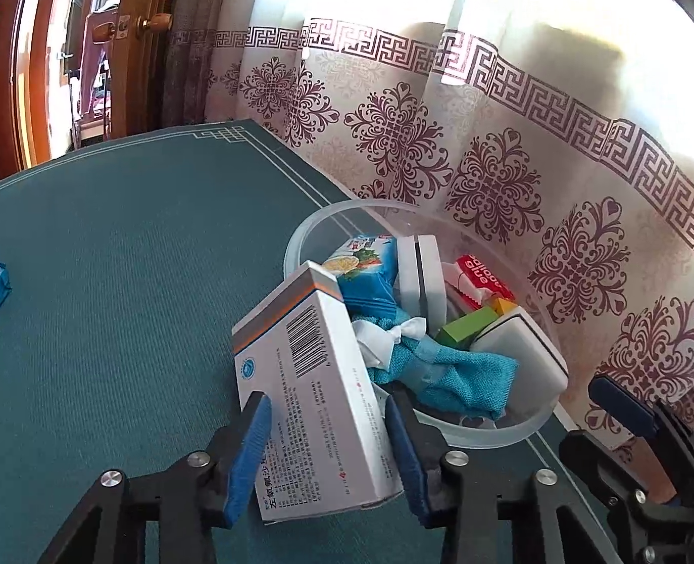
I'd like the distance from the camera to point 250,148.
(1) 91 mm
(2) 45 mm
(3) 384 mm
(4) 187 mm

(3)

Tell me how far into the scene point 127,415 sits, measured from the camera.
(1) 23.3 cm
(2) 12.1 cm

(2)

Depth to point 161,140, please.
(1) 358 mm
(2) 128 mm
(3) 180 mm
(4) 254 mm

(1)

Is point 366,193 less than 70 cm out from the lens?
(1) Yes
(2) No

(1)

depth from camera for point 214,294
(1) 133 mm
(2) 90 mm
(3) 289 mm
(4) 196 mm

(4)

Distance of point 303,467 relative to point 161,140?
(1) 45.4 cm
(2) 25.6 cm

(1)

